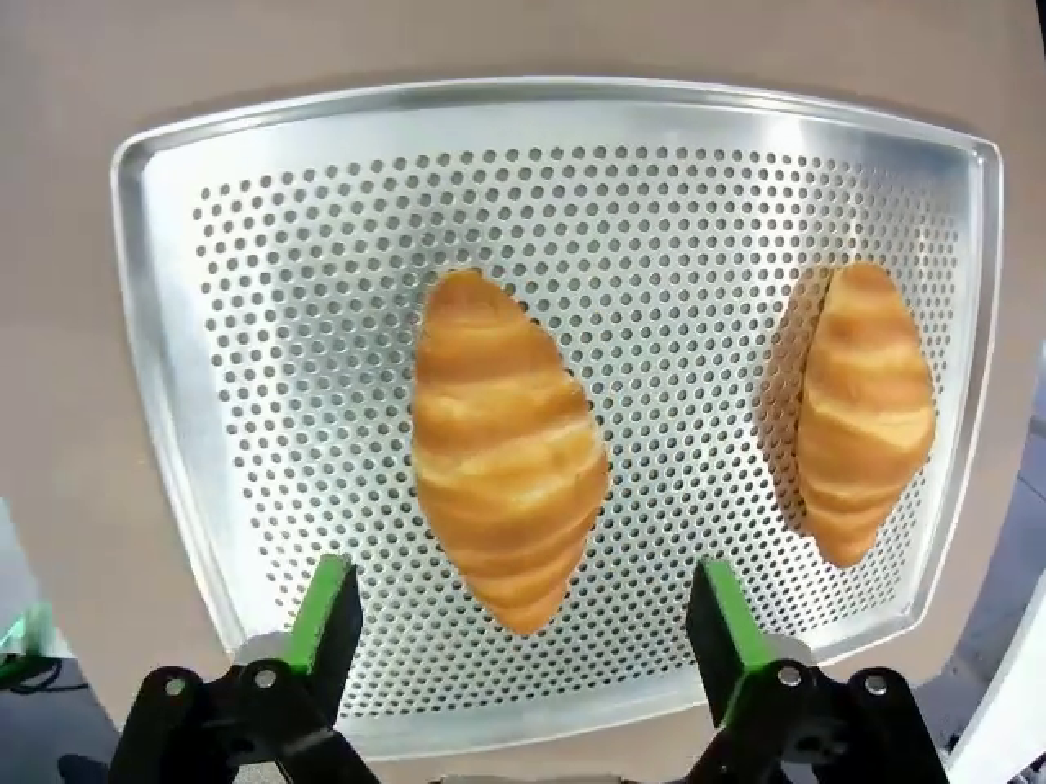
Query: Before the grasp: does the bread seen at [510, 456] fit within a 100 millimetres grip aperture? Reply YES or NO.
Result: YES
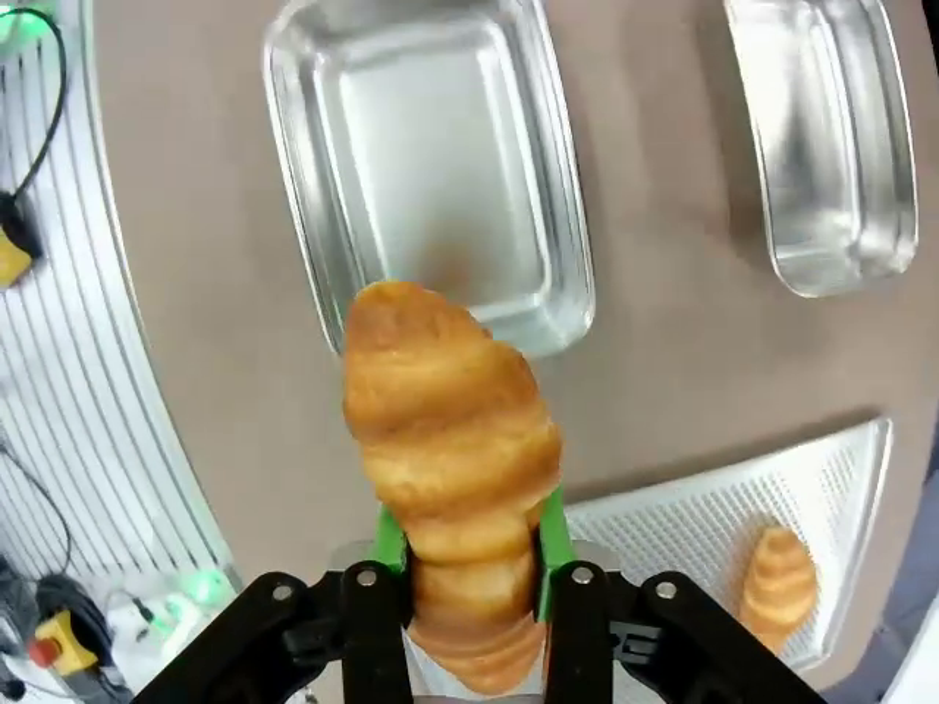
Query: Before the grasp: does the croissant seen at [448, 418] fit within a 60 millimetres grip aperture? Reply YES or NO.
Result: YES
